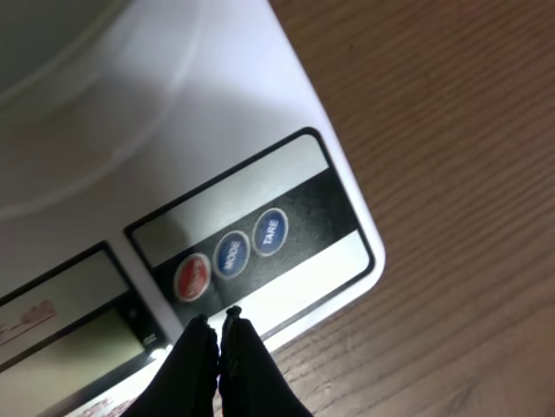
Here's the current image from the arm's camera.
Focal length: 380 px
What's the distance from my viewpoint to the button at (272, 224)?
0.121 m
Could you tell me the width of the button at (272, 224)?
0.011 m
